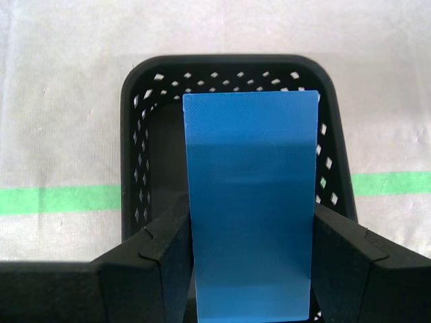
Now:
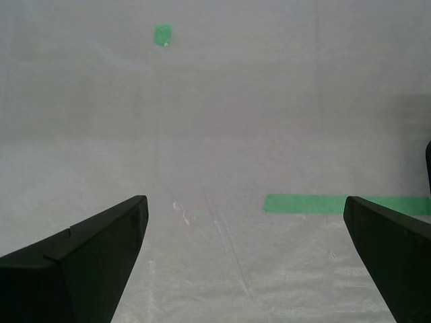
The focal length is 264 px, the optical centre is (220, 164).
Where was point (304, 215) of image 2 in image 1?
out of view
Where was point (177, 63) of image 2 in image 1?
out of view
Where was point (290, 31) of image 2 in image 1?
out of view
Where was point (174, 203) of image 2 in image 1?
out of view
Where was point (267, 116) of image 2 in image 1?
out of view
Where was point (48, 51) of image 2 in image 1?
out of view
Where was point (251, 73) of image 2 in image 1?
out of view
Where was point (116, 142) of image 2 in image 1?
out of view
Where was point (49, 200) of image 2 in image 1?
out of view
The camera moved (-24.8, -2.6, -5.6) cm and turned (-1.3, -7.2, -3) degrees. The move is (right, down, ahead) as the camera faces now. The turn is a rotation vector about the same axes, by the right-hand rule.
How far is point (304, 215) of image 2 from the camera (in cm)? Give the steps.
In image 1: out of view, so can't triangulate
Estimated depth: about 26.4 cm
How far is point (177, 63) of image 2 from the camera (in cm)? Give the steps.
In image 1: out of view, so can't triangulate
Estimated depth: about 29.2 cm
